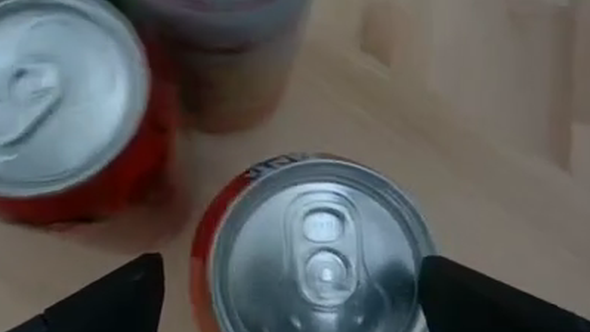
What's the z-distance of the point at (479, 158) from the camera?
[a] 0.05 meters
[b] 0.27 meters
[c] 0.09 meters
[d] 0.16 meters
[b] 0.27 meters
What's the range from the camera to the point at (182, 233)?
[a] 0.50 meters
[b] 0.24 meters
[b] 0.24 meters
How far away from the viewer does the point at (85, 214) sit?
[a] 0.13 meters
[b] 0.07 meters
[c] 0.37 meters
[d] 0.22 meters
[a] 0.13 meters
Looking at this photo, is the point at (320, 74) or the point at (117, 64) farther from where the picture was taken?
[a] the point at (320, 74)
[b] the point at (117, 64)
[a] the point at (320, 74)
What's the depth of the point at (490, 68) in this frame?
[a] 0.15 meters
[b] 0.22 meters
[c] 0.32 meters
[c] 0.32 meters
